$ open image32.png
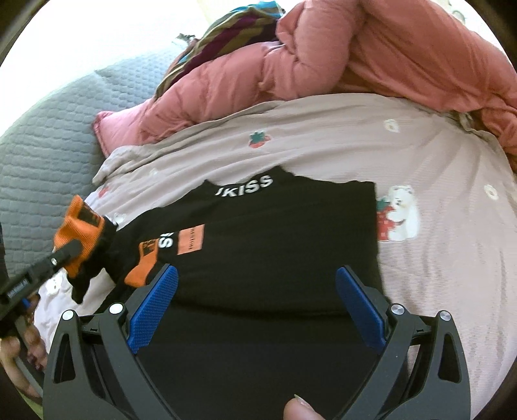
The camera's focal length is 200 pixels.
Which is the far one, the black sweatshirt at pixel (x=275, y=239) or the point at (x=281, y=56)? Out of the black sweatshirt at pixel (x=275, y=239) and the point at (x=281, y=56), the one further from the camera is the point at (x=281, y=56).
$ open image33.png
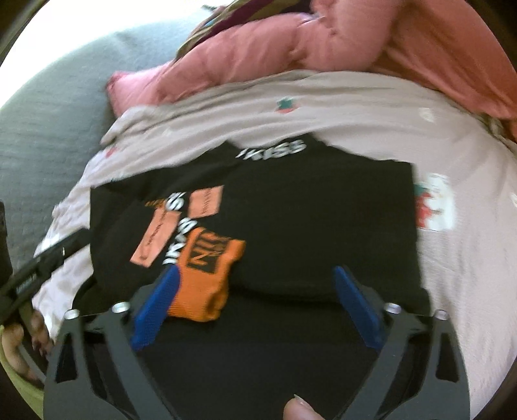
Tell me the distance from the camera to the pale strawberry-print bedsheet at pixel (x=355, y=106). The pale strawberry-print bedsheet at pixel (x=355, y=106) is at a depth of 296 mm.
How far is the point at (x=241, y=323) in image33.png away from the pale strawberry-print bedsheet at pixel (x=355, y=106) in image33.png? Straight-line distance, the point at (x=241, y=323) in image33.png to the pale strawberry-print bedsheet at pixel (x=355, y=106) in image33.png: 379 mm.
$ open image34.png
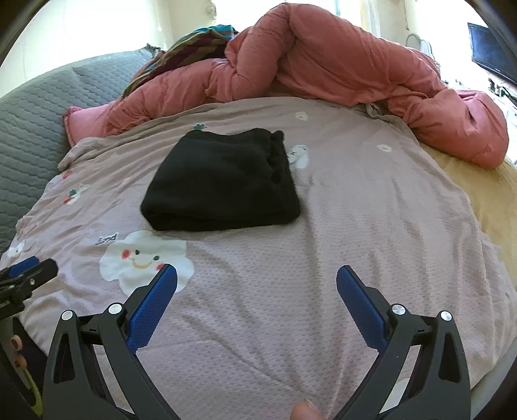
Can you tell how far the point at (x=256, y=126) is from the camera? The z-distance from the camera to the point at (x=256, y=126) is 459 mm.
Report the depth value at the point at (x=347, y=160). From the viewpoint of this photo, the point at (x=347, y=160) is 317 mm away.
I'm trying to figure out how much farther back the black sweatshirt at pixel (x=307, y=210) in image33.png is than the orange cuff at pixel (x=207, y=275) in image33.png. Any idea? The difference in camera distance, the black sweatshirt at pixel (x=307, y=210) in image33.png minus the orange cuff at pixel (x=207, y=275) in image33.png, is 33 mm.
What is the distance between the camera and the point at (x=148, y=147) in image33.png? The range from the camera to the point at (x=148, y=147) in image33.png is 420 mm.
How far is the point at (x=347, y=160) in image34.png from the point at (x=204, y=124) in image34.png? The point at (x=347, y=160) in image34.png and the point at (x=204, y=124) in image34.png are 408 mm apart.
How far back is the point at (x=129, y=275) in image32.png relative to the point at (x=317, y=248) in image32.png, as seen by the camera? The point at (x=129, y=275) in image32.png is farther from the camera than the point at (x=317, y=248) in image32.png by 38 mm.
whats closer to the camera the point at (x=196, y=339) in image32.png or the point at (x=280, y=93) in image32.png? Checking the point at (x=196, y=339) in image32.png against the point at (x=280, y=93) in image32.png, the one with less depth is the point at (x=196, y=339) in image32.png.
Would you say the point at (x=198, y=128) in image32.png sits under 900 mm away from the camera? yes
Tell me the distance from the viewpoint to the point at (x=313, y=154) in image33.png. By my estimate, the point at (x=313, y=154) in image33.png is 243 mm from the camera.
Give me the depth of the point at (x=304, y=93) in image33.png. The point at (x=304, y=93) in image33.png sits 360 mm from the camera.
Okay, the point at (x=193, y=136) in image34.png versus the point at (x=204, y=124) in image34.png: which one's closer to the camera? Of the point at (x=193, y=136) in image34.png and the point at (x=204, y=124) in image34.png, the lower depth value goes to the point at (x=193, y=136) in image34.png.
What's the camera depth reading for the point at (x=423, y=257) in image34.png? The range from the camera to the point at (x=423, y=257) in image34.png is 156 mm.
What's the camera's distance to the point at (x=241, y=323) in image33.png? The distance between the lens and the point at (x=241, y=323) in image33.png is 141 mm.
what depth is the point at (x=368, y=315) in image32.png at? The point at (x=368, y=315) in image32.png appears at a camera distance of 68 mm.
